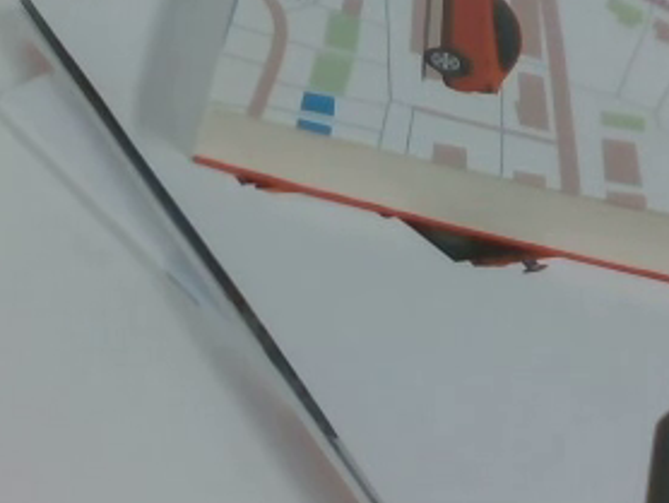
**Question:** Please tell me the depth of the map booklet at (612, 75) as seen from the camera. Give it in cm. Round it. Number only.
**Answer:** 37

**Question:** Checking: how far is the point at (535, 66) from the point at (441, 3)? Give it in cm. Round it. Number only.
**Answer:** 3

